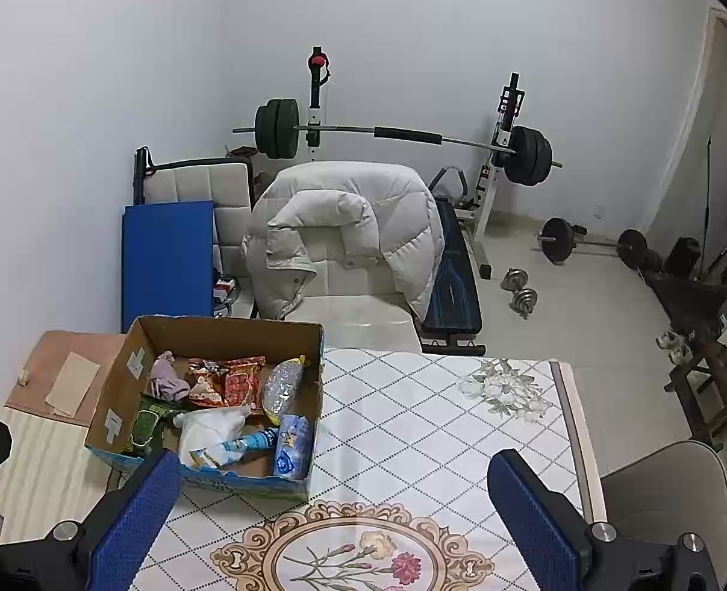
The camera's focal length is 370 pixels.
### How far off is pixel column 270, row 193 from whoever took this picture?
99.9 cm

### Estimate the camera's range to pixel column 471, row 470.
53.5 cm

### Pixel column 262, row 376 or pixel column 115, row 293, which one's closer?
pixel column 262, row 376

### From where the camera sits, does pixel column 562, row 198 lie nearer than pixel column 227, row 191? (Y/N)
N

